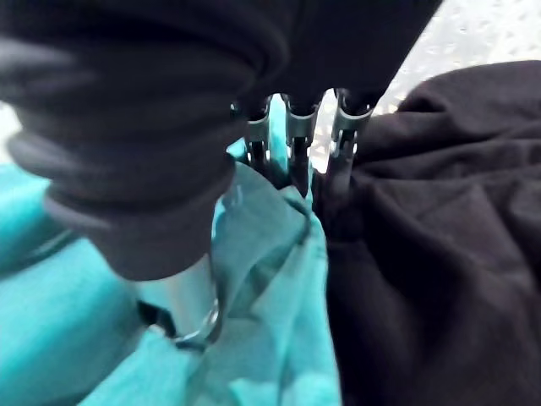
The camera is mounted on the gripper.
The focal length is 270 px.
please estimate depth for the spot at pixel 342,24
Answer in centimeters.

Approximately 6.1 cm

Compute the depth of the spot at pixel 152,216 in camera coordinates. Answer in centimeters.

Approximately 6.1 cm

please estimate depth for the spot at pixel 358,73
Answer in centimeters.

Approximately 7.8 cm

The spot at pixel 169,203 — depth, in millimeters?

Approximately 61 mm

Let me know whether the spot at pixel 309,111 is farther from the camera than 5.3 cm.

Yes

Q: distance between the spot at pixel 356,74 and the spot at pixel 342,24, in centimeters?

Approximately 2.0 cm

